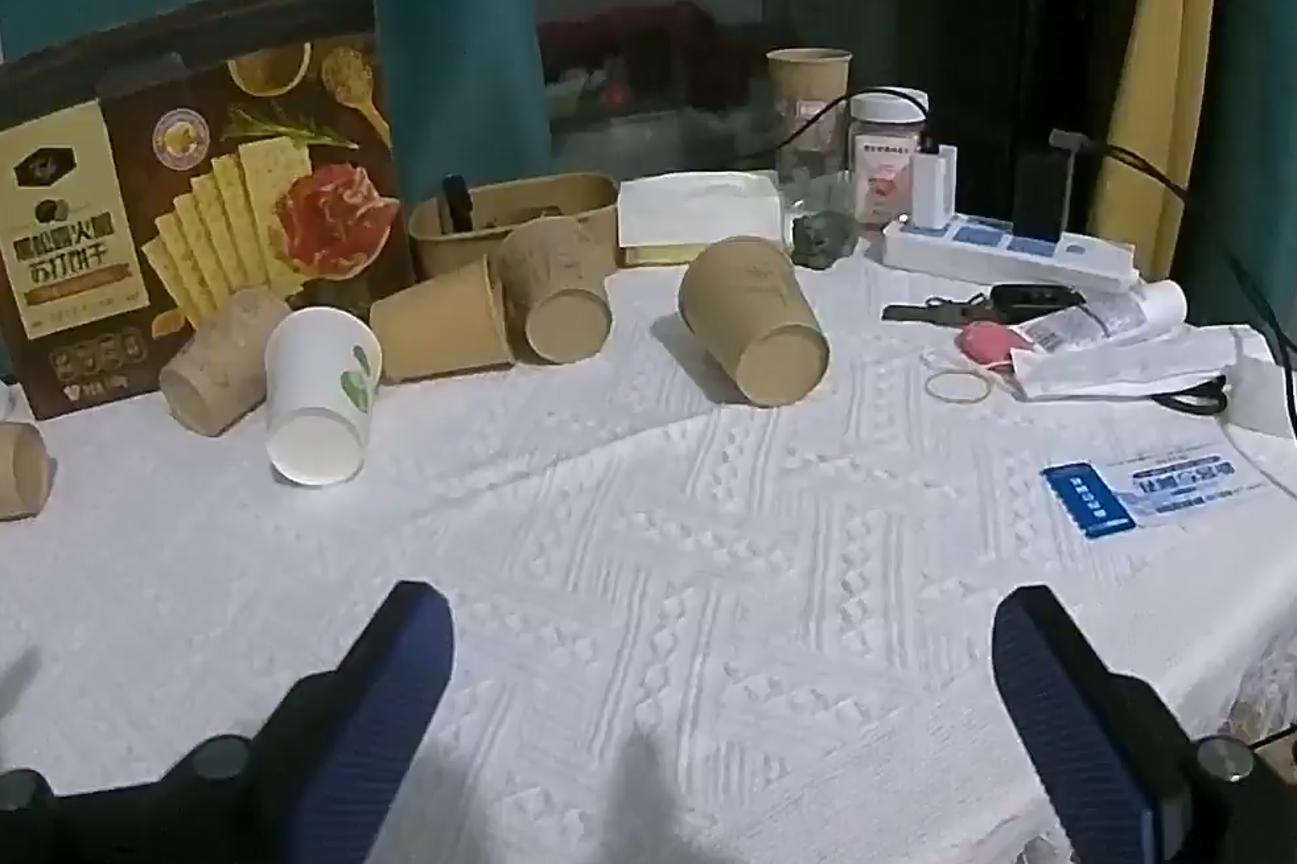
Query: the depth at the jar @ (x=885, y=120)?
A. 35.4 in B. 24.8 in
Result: B.
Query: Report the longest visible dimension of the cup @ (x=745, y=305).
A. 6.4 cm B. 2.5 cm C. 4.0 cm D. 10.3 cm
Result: D.
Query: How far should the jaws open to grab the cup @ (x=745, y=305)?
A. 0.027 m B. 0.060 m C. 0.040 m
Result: B.
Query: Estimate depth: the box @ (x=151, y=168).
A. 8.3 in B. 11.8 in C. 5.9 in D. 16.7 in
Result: D.
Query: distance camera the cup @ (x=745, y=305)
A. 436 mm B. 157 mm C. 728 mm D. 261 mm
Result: A.
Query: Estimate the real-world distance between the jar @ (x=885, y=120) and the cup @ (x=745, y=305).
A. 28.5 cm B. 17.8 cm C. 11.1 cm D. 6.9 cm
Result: A.
